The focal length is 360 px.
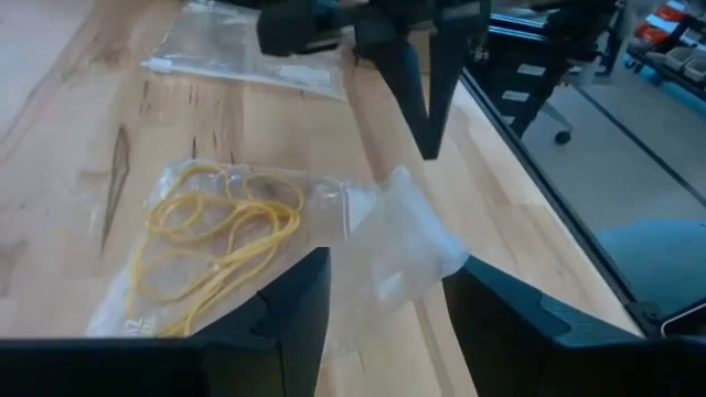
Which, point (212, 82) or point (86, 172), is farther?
point (212, 82)

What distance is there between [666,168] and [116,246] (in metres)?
2.453

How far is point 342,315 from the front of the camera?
175 mm

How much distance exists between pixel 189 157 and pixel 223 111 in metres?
0.055

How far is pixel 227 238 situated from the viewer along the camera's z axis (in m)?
0.191

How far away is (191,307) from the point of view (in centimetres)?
16.2

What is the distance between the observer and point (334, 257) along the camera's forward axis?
19.8 centimetres

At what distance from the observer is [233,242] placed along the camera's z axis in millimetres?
190

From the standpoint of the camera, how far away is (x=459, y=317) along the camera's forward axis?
0.296 ft

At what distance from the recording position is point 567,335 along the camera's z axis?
0.057m

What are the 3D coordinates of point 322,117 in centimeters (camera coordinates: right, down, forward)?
(-2.7, -6.8, 28.7)

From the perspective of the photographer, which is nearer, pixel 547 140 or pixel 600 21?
pixel 600 21

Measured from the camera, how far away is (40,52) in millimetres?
261

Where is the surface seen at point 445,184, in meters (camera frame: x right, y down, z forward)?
(0.066, -0.012, 0.264)

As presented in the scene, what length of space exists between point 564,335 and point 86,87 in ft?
1.013

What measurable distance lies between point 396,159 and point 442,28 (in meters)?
0.106

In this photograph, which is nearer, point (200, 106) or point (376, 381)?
point (376, 381)

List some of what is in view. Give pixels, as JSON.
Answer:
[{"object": "clear plastic bag", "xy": [278, 195]}]
